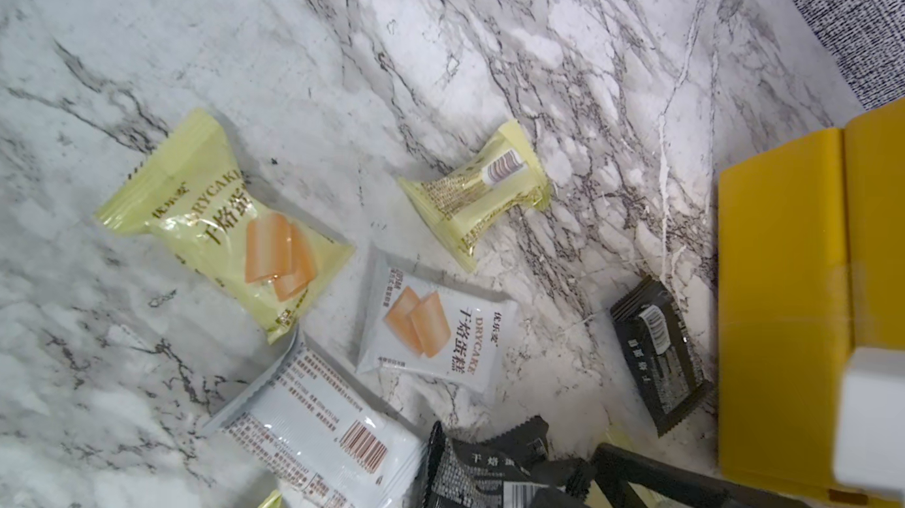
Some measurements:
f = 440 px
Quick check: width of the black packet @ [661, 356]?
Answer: The black packet @ [661, 356]: about 38 millimeters.
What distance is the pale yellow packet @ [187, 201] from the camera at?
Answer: Estimated at 155 millimeters.
